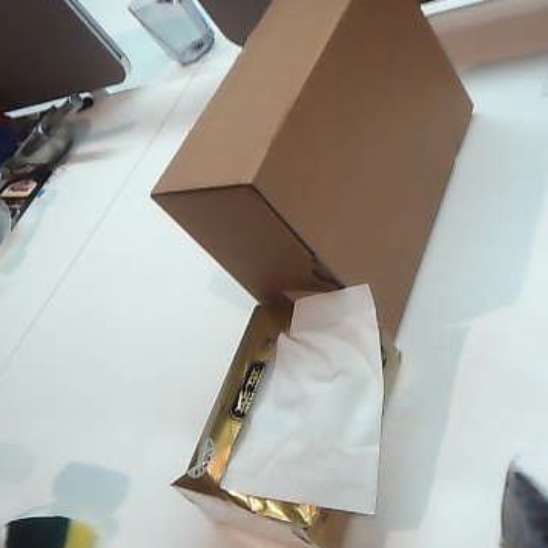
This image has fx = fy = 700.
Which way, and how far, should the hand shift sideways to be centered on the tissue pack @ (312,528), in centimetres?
1.3 to the right
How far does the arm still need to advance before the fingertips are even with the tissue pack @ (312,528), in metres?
0.172
